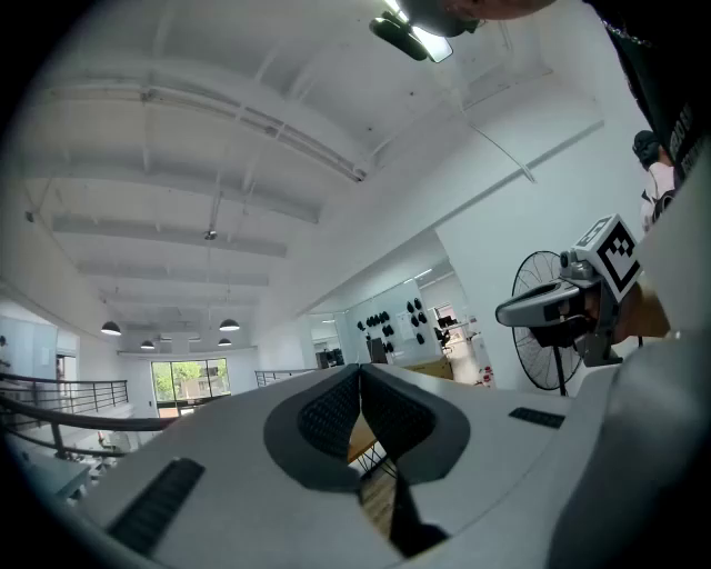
- Looking at this photo, what's the depth of point (330, 239)?
Options: 4.44 m | 2.61 m
- 2.61 m
- What's the depth of point (306, 280) in this frame?
Options: 1.59 m | 0.83 m | 5.92 m | 3.07 m
- 3.07 m
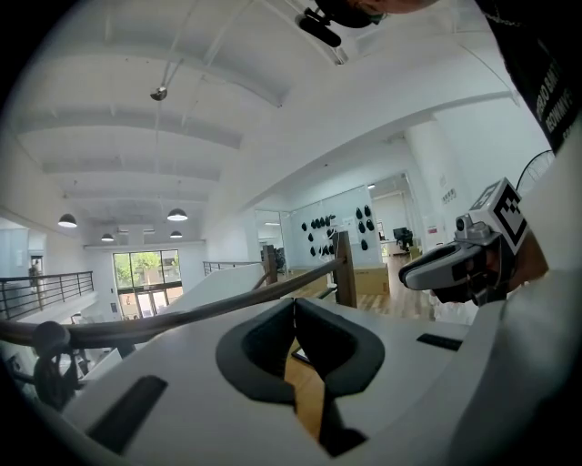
- Looking at this photo, what's the depth of point (371, 263)?
Options: 2.73 m | 4.46 m | 1.67 m
- 2.73 m
- What's the depth of point (340, 189) in this frame?
Options: 3.23 m | 1.73 m | 0.92 m | 6.02 m
- 3.23 m
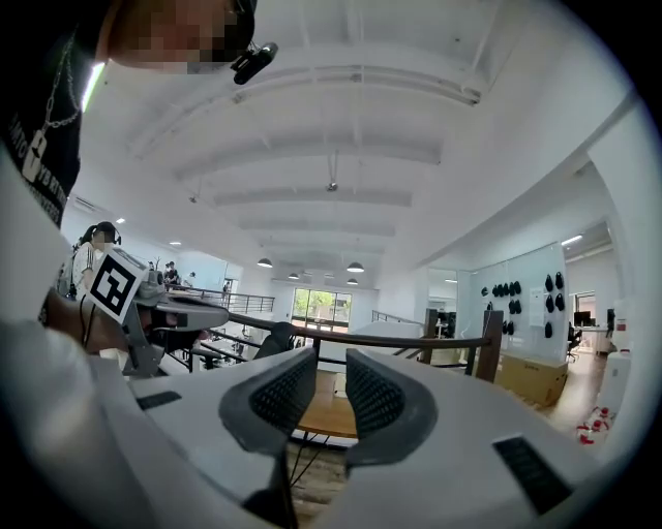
- Looking at this photo, what's the depth of point (472, 291)?
Options: 1.04 m | 3.16 m | 1.81 m
- 3.16 m
- What's the depth of point (449, 239) in this frame?
Options: 1.77 m | 3.13 m | 5.52 m | 9.73 m
- 1.77 m
